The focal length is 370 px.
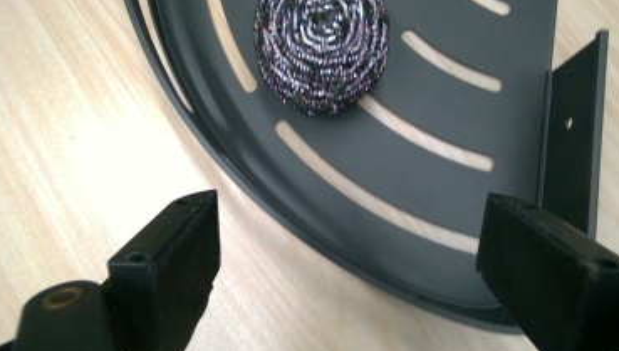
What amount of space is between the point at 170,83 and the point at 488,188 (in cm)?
15.8

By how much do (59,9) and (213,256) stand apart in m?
0.198

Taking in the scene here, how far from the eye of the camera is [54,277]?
18.5 cm

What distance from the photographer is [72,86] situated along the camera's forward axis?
0.198 meters

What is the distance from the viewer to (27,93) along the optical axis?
19.9cm

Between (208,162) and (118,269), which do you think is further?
(208,162)

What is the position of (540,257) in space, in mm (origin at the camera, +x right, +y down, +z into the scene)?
(47, 17, 73)

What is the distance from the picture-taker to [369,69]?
15.5 cm

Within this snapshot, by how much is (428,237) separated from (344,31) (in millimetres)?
103

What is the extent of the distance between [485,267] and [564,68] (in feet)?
0.426

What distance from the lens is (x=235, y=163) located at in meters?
0.181

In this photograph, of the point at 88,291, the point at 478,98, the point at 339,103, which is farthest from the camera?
the point at 478,98

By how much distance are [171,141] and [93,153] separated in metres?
0.043

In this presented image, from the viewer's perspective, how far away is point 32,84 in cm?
19.9

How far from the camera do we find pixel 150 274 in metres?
0.062

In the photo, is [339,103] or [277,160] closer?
[339,103]

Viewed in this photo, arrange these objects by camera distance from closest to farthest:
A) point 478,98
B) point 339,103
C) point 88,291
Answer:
1. point 88,291
2. point 339,103
3. point 478,98

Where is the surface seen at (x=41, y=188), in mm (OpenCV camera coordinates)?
(-141, 7, 191)

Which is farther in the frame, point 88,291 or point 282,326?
point 282,326

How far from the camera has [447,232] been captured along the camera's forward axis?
6.91 inches

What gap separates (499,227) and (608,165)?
0.137m

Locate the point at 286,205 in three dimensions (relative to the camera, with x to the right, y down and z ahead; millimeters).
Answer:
(-12, 15, 180)

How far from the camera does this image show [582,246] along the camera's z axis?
6.7 cm
